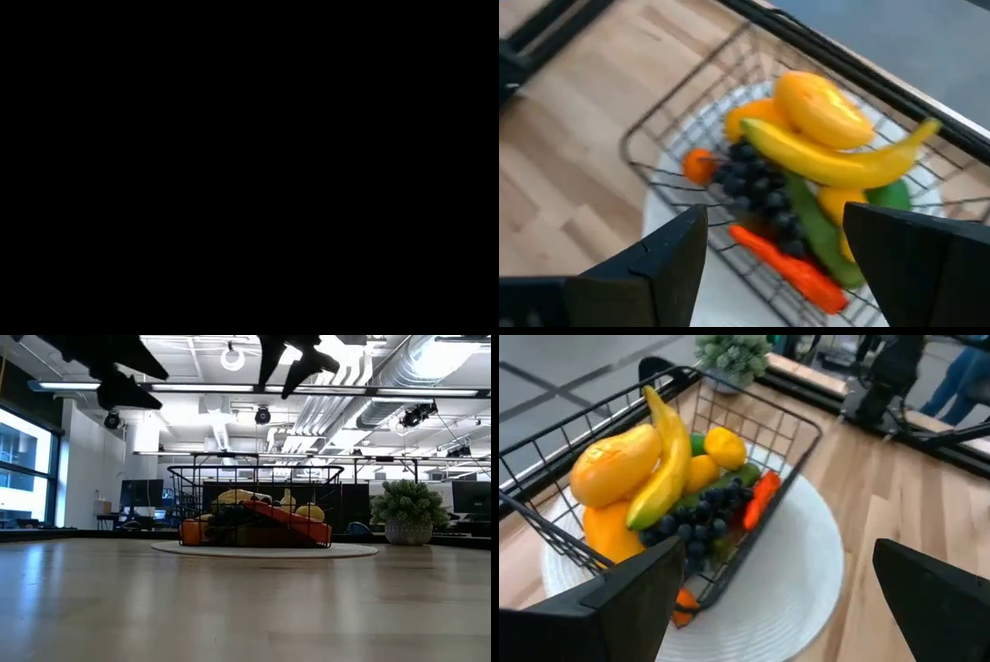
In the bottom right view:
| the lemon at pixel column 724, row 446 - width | 6.4 cm |
